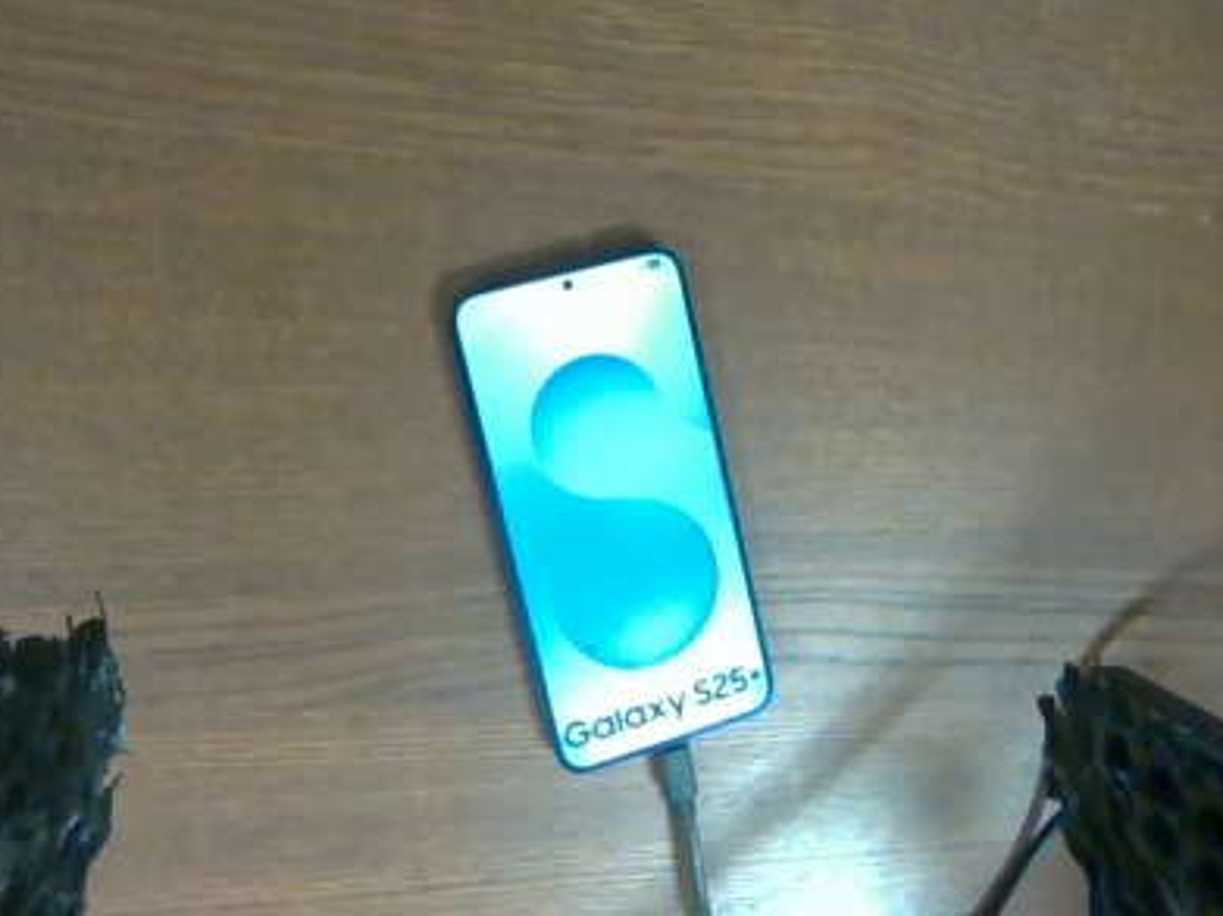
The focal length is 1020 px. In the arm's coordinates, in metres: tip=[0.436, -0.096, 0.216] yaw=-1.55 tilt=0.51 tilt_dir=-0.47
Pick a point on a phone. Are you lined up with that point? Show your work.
Phone: at (580, 348)
Spot straight below the gripper: (415, 453)
Offset right in the picture ≈ 0.050 m
Offset up in the picture ≈ 0.033 m
Picture right, in the arm's axes = (cos(yaw), sin(yaw)) = (cos(-1.55), sin(-1.55)) = (0.021, -1.000)
Picture up, in the arm's axes = (-sin(yaw), cos(yaw)) = (1.000, 0.021)
Move = offset right × picture right + offset up × picture up = 0.050 × (0.021, -1.000) + 0.033 × (1.000, 0.021) = (0.034, -0.049) m
New position = tip + move = (0.436, -0.096) + (0.034, -0.049) = (0.470, -0.145) m
Distance to move = √(0.034² + (-0.049)²) = 0.060 m
Lined up (within 0.02 m)? 0.060 ≥ 0.02, so no
